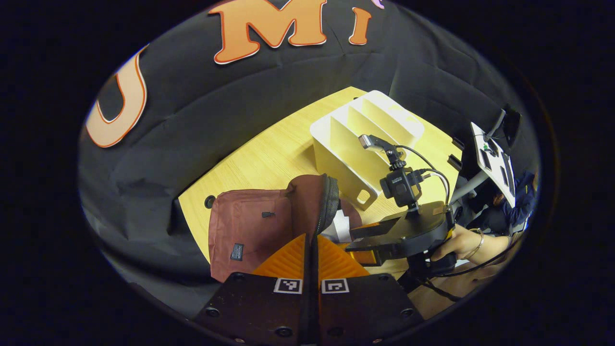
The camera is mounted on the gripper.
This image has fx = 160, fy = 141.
maroon schoolbag pixel	x=255, y=226
the surface at x=198, y=261 z distance from camera (millimetres)	406
desk position in the image	x=268, y=154
